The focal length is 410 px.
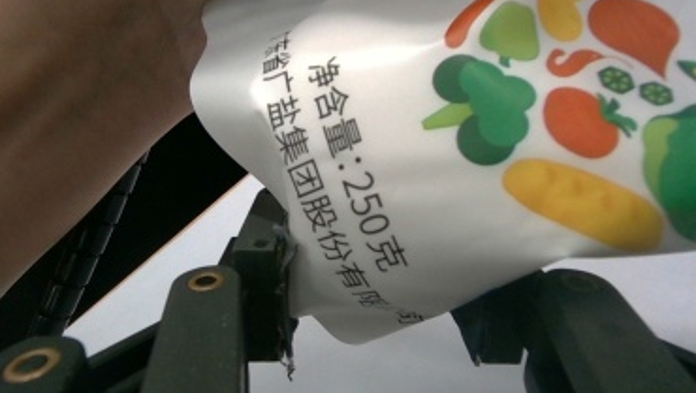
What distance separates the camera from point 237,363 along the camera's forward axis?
0.055 m

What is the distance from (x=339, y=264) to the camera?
7.5cm

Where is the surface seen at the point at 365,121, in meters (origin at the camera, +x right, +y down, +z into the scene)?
(0.003, -0.012, 0.067)

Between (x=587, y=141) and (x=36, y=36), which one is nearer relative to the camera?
(x=587, y=141)

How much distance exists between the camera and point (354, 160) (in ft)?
0.224

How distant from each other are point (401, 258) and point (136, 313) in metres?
0.319

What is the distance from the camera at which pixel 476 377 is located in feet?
0.590

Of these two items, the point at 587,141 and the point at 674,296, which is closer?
the point at 587,141

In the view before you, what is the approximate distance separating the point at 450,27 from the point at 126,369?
2.97 inches

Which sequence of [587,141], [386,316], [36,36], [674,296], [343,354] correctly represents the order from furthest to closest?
[343,354] → [674,296] → [36,36] → [386,316] → [587,141]

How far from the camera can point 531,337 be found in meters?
0.074

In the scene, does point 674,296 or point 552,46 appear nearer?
point 552,46

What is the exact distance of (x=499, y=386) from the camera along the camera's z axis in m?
0.173

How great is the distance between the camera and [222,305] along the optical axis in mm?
66

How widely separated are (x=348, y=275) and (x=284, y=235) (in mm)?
15

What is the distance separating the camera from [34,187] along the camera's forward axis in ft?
0.422

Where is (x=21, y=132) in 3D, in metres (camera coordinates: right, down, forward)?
(-0.100, -0.020, 0.120)

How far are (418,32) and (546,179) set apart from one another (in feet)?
0.099

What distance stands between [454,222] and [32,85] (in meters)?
0.126

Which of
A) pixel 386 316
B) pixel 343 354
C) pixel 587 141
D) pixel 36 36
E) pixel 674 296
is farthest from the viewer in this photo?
pixel 343 354

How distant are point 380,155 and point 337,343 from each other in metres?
0.179

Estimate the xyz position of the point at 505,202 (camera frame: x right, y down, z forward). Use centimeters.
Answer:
(2.4, 0.1, 6.5)

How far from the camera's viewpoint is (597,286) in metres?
0.072
